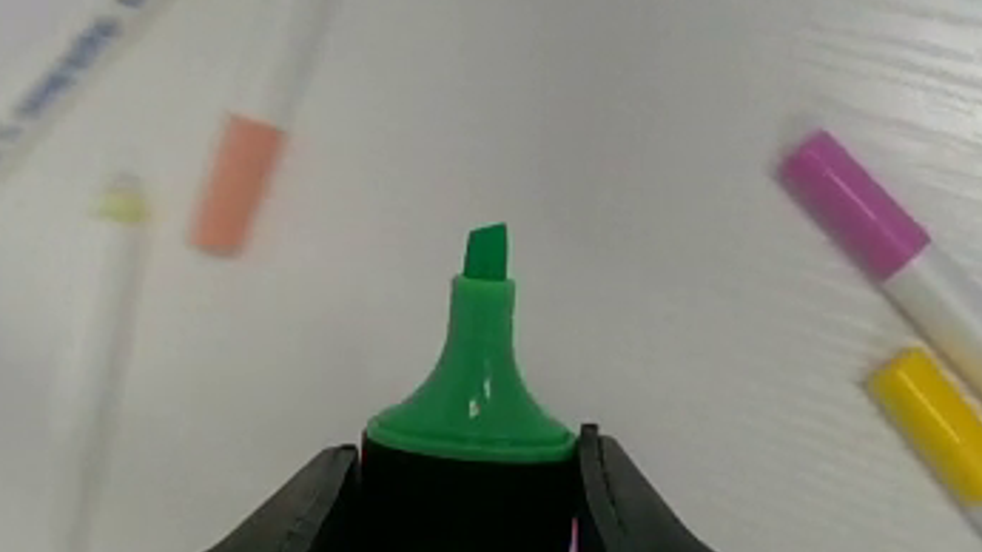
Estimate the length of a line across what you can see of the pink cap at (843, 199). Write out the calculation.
True size: about 3.0 cm
Edges: (794, 150), (907, 262)
Size in the image = sqrt((907 - 794)^2 + (262 - 150)^2) = 159 px
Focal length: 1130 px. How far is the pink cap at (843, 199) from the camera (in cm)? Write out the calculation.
Depth = focal length * true size / size in the image = 1130 * 3.0 / 159 = 21.3 cm
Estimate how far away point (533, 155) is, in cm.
23.6
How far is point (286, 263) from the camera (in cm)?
25.0
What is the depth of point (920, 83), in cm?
21.8
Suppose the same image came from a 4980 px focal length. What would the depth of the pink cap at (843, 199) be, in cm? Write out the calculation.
Depth = focal length * true size / size in the image = 4980 * 3.0 / 159 = 94.0 cm
